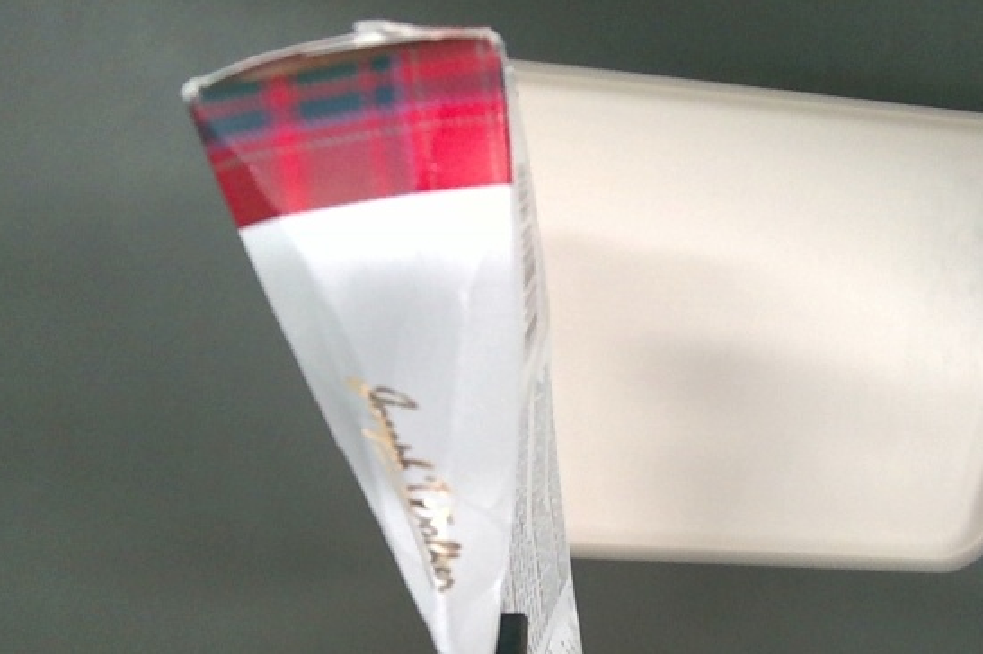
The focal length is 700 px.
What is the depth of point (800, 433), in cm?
41.9
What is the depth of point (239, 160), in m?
0.099
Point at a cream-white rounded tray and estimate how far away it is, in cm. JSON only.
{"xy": [811, 288], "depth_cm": 39.5}
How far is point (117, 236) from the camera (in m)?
0.364
